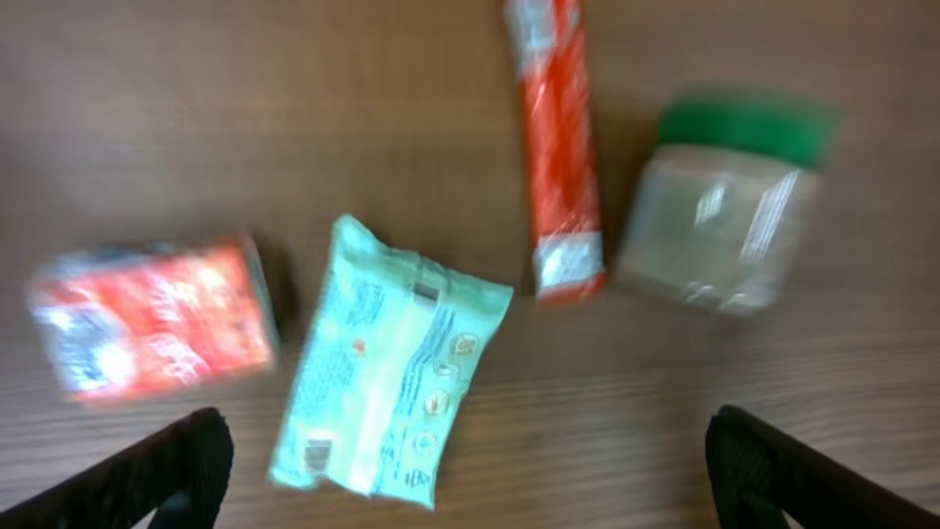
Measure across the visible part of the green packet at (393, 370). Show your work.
Real size ≈ 11.1 cm
Opposite edges: (361, 493), (423, 257)
Size in the image = sqrt((423 - 361)^2 + (493 - 257)^2) = 244 px
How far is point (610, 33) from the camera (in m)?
0.214
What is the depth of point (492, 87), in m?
0.208
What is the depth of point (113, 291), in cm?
16.8
